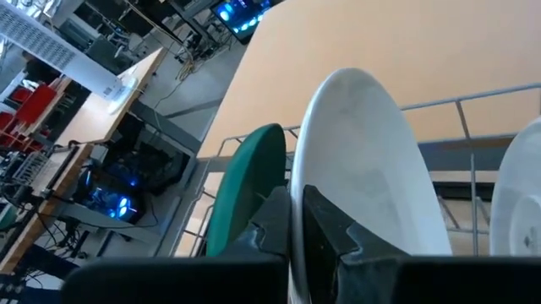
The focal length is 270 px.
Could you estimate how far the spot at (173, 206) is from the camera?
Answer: The depth is 229.1 centimetres.
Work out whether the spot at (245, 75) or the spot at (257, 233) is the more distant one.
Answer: The spot at (245, 75), by depth.
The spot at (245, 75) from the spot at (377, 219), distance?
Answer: ~94.6 centimetres
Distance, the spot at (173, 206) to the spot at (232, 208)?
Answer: Close to 219.8 centimetres.
